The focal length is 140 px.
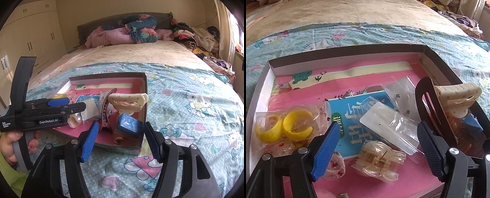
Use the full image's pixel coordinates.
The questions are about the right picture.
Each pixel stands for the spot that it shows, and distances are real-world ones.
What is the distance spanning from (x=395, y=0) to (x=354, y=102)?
865 mm

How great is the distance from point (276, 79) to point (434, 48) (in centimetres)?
36.8

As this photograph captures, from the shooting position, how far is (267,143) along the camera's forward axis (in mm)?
103

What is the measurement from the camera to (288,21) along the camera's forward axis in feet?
1.214

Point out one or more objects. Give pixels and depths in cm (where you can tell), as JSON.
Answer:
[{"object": "bag", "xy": [290, 123], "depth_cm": 11.9}, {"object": "clear packet", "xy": [388, 126]}, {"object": "shallow box", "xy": [259, 91]}]

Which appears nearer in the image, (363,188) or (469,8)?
(363,188)

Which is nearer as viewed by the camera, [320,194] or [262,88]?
[320,194]

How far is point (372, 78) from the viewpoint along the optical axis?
0.707 feet

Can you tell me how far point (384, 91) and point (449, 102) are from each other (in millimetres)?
94

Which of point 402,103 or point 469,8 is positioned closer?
point 402,103

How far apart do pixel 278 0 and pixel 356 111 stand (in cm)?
123.9

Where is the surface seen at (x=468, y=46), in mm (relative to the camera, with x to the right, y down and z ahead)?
(365, -187, 366)

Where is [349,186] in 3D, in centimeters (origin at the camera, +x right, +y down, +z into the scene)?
(-2.0, 9.0, 11.8)

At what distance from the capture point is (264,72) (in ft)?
0.536

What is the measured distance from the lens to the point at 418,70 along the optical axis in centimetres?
24.1

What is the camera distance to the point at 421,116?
15.7 cm

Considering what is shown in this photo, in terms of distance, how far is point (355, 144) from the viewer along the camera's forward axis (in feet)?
0.479

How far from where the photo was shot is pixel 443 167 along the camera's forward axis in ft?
0.204
